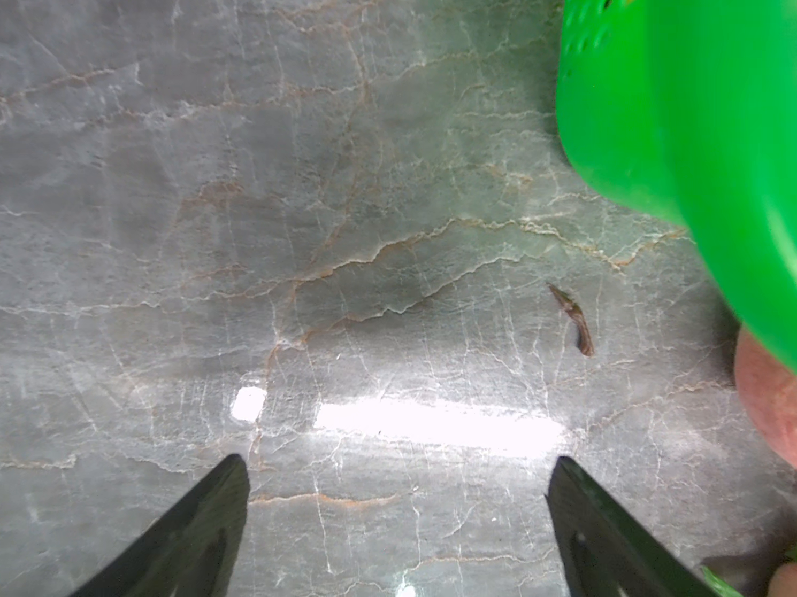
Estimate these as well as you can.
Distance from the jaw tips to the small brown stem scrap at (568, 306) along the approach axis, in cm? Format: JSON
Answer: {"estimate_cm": 5.8}
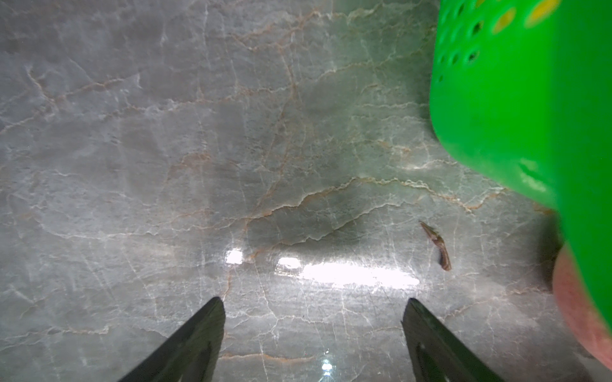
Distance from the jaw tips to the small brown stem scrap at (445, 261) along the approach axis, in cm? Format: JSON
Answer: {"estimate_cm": 3.2}
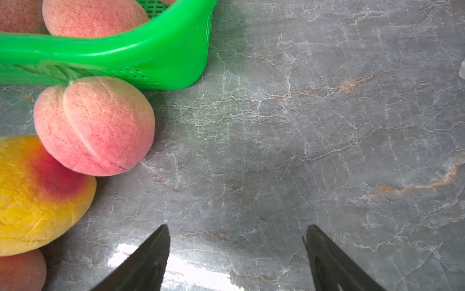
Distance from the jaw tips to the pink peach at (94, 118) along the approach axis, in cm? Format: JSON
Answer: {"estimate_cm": 4.2}
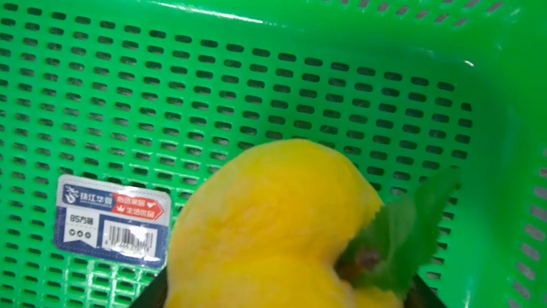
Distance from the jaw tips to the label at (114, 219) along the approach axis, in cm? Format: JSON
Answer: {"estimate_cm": 3.6}
